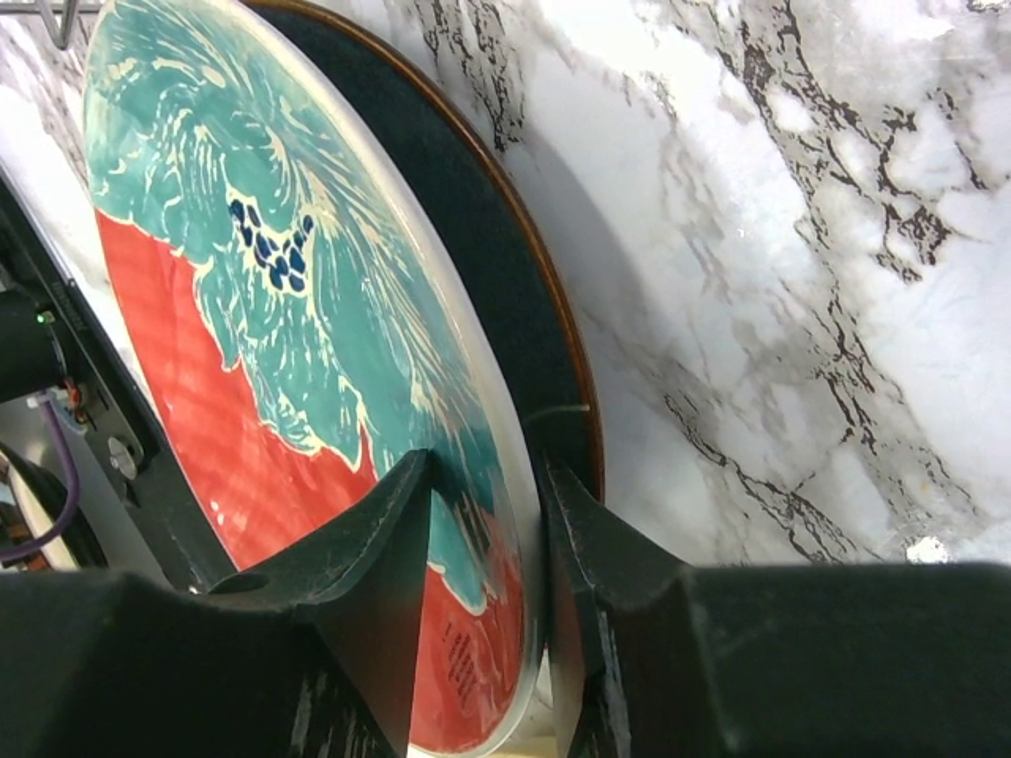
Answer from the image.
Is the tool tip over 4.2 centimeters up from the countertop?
no

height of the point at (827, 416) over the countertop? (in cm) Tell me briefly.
It's 0.0 centimeters up.

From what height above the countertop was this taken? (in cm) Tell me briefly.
The camera is at 13.0 centimeters.

